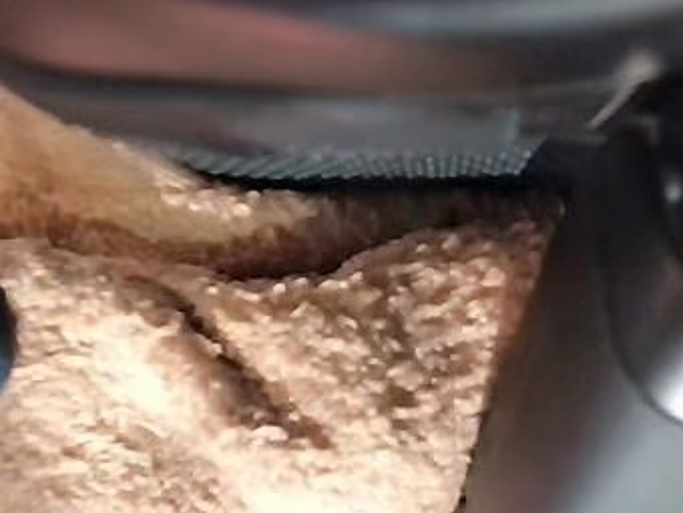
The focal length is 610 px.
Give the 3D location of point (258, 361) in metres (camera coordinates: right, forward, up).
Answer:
(-0.010, 0.076, -0.013)

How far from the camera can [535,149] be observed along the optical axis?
64mm

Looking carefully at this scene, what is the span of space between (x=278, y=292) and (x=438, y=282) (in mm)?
20

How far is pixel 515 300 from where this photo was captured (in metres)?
0.070

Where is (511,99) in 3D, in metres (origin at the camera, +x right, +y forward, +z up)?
(0.016, 0.057, 0.014)

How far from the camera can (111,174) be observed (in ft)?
0.279

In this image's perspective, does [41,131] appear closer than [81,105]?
No

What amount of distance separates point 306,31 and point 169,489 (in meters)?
0.062

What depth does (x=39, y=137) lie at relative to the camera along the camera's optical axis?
3.54 inches

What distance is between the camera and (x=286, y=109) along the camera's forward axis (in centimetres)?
6.1

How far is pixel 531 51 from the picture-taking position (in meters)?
0.053

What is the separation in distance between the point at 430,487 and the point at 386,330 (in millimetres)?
22

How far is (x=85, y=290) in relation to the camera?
7.6cm

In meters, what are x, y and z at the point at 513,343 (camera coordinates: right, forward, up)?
(0.021, 0.070, -0.010)

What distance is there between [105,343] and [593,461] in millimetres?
57

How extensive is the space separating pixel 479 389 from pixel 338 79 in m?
0.039

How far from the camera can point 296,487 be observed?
7.4cm

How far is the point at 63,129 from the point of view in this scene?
3.45 inches

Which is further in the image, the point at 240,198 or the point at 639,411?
the point at 240,198

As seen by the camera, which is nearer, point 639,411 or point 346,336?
point 639,411
